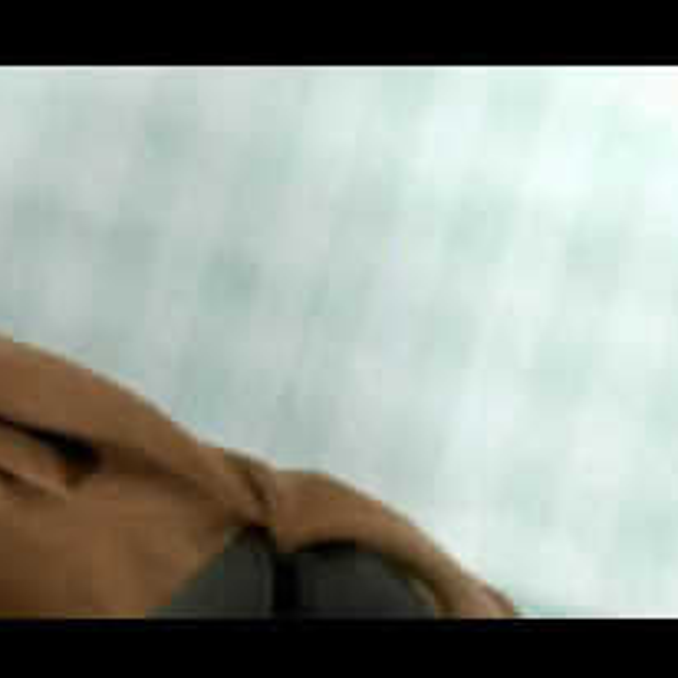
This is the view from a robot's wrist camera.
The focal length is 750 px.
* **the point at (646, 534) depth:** 20 inches
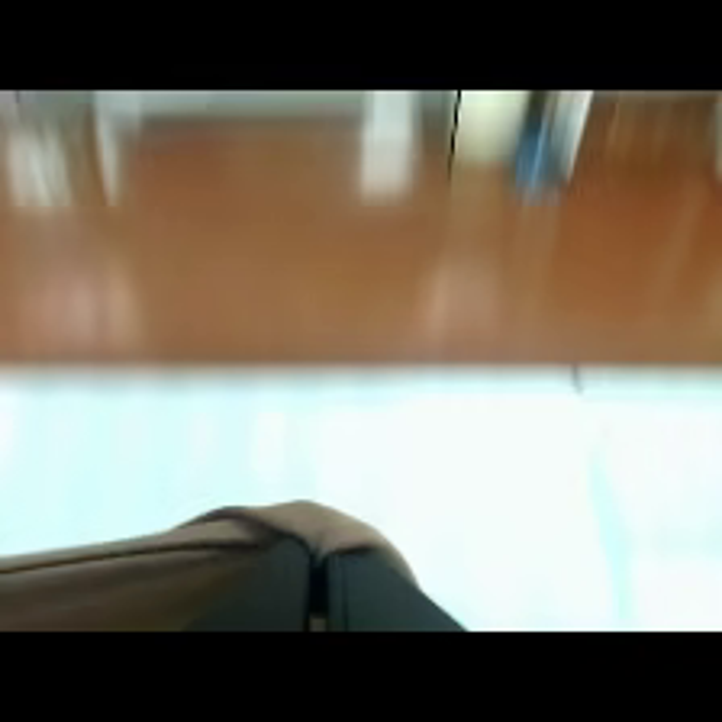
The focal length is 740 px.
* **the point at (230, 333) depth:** 34 inches
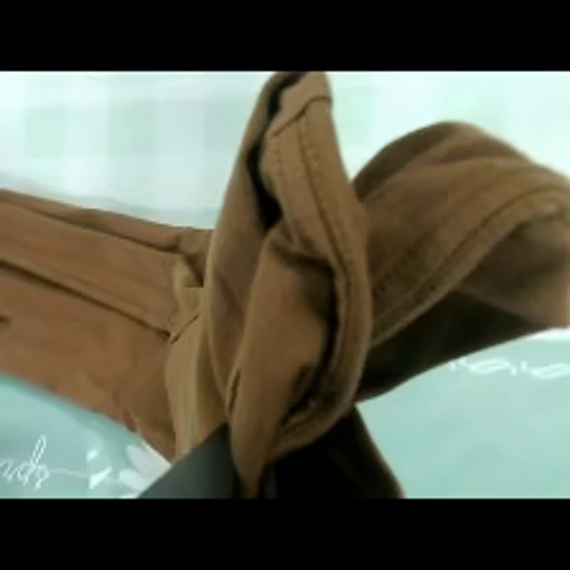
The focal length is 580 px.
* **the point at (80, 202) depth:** 17 inches
